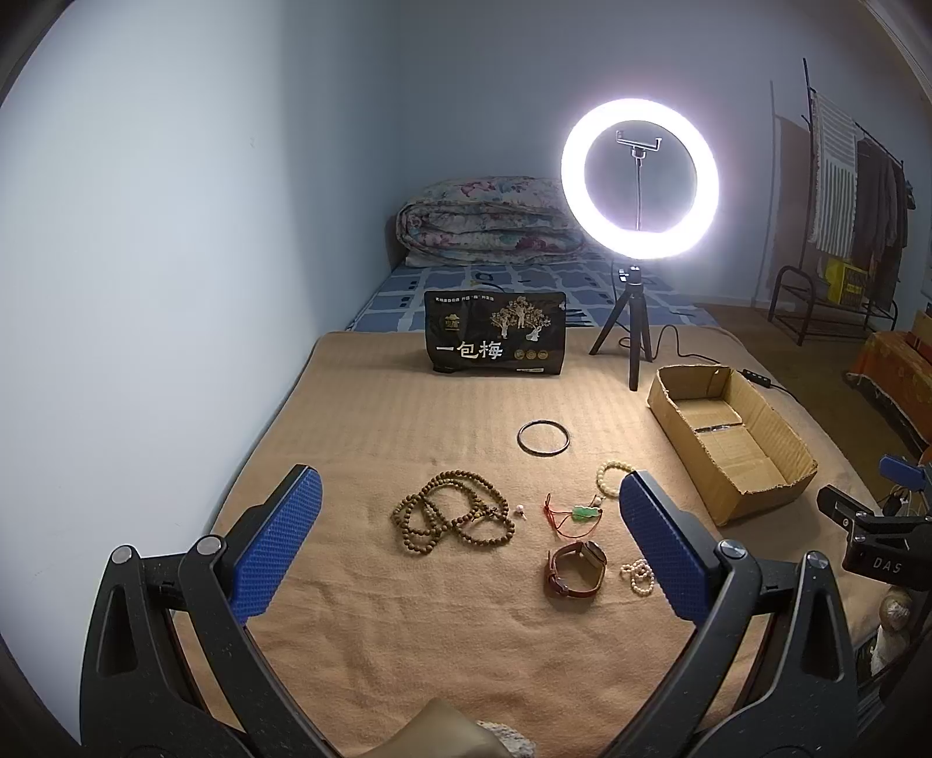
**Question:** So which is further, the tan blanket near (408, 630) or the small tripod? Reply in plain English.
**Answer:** That would be the small tripod.

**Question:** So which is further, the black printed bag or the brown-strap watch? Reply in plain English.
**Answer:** That would be the black printed bag.

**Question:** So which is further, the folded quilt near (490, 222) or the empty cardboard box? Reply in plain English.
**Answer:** That would be the folded quilt.

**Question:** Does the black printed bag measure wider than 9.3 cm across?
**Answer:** yes

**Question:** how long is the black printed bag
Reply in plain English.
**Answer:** Around 24.0 cm long.

